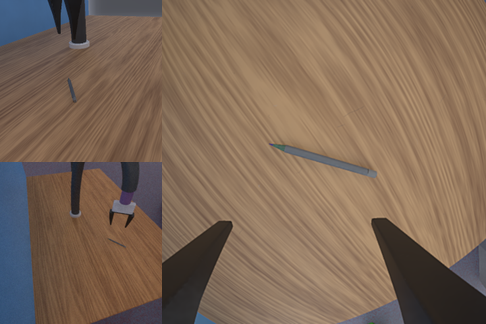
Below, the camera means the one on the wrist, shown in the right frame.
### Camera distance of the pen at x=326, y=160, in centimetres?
22.1 centimetres

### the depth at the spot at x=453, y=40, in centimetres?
18.8 centimetres

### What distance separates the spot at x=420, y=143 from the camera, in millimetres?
231 millimetres

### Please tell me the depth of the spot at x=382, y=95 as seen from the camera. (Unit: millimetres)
210 millimetres

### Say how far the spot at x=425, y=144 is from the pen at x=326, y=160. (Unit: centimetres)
13.2 centimetres

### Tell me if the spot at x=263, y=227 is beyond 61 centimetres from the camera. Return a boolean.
false

